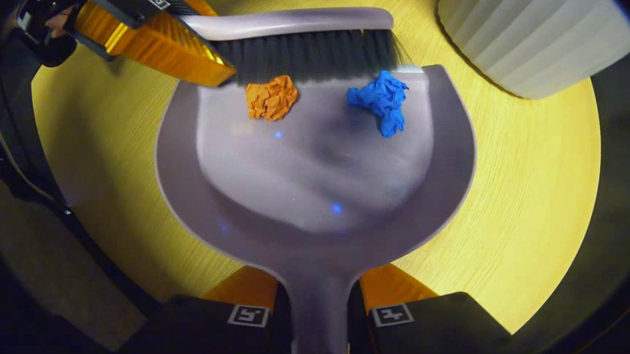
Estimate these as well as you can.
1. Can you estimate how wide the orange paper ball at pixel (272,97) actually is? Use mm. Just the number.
41
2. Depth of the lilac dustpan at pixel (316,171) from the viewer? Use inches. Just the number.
6.7
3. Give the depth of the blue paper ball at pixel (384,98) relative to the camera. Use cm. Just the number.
16.7
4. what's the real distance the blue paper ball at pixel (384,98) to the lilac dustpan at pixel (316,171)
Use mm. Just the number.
80
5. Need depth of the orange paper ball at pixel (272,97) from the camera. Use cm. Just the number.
17.2
